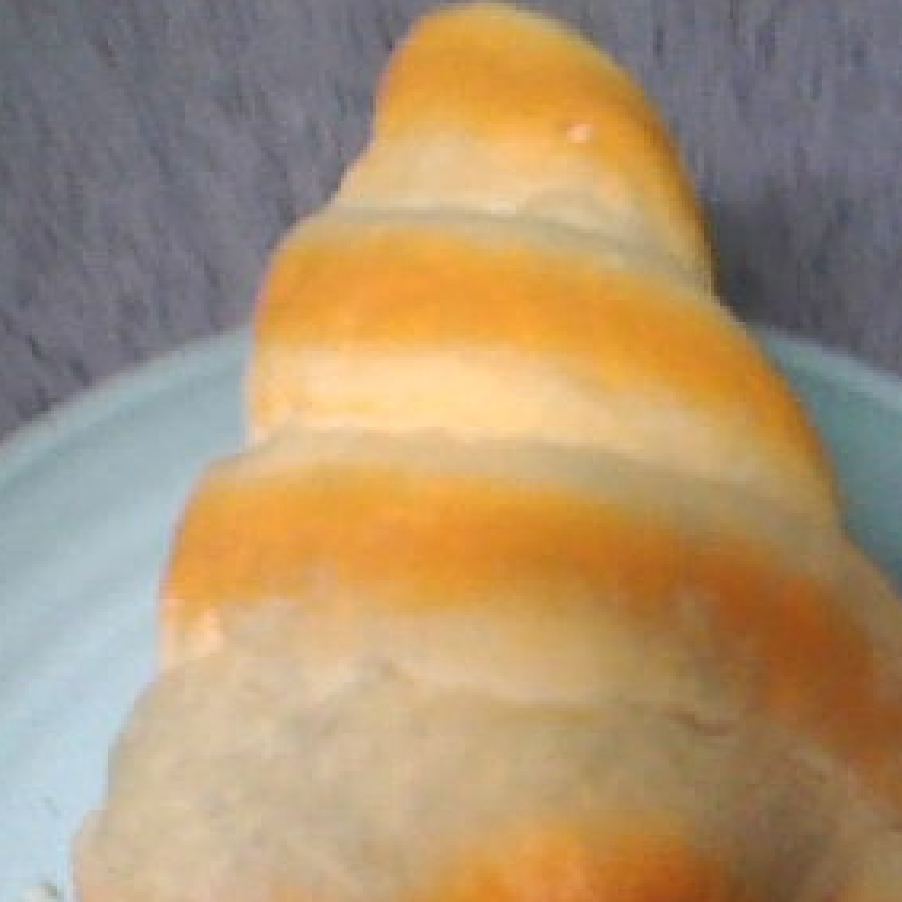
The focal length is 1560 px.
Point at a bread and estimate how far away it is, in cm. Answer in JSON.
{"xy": [540, 696], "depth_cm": 10.9}
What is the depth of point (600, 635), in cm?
11.1
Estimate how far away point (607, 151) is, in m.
0.142
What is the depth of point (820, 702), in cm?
12.0
